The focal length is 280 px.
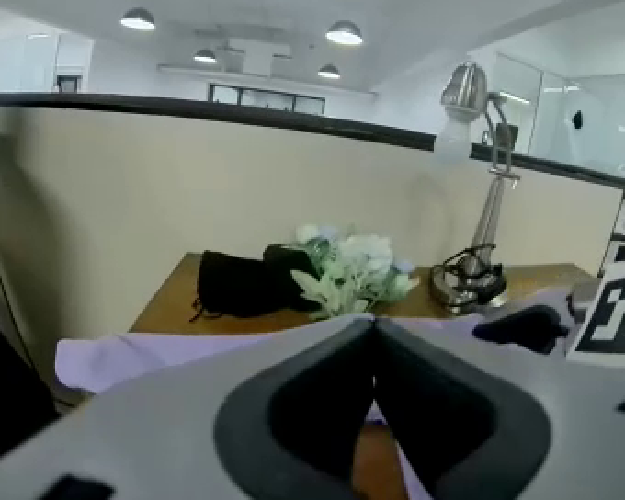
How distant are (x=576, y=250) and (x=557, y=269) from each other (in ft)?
0.403

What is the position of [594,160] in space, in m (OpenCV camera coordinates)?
(3.397, -0.912, 2.184)

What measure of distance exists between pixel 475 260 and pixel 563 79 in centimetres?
436.2

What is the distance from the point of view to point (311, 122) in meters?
0.469

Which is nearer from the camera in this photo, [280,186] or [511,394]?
[511,394]

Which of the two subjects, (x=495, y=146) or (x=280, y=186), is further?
(x=280, y=186)

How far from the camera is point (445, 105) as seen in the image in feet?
0.882

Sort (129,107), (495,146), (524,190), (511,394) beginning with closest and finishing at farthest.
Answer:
(511,394) < (495,146) < (129,107) < (524,190)

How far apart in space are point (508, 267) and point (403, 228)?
1.036 feet

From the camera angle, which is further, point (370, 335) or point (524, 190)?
point (524, 190)

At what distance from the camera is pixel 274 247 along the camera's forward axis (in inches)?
17.59

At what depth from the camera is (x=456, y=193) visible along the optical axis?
513 mm

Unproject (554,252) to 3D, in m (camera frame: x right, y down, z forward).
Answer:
(0.651, 0.041, 0.594)

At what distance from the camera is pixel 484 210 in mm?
409

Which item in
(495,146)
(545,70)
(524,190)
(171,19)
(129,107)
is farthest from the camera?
(171,19)

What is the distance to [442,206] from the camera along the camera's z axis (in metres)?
0.523

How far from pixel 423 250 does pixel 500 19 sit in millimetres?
2463

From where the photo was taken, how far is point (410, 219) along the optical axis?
1.744ft

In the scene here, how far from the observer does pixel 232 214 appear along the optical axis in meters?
0.515

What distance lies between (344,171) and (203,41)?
18.375 feet

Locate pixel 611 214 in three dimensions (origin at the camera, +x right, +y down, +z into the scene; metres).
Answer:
(0.910, -0.057, 0.558)

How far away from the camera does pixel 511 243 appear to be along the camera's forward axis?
0.570 metres

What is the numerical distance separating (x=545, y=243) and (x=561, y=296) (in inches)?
22.22
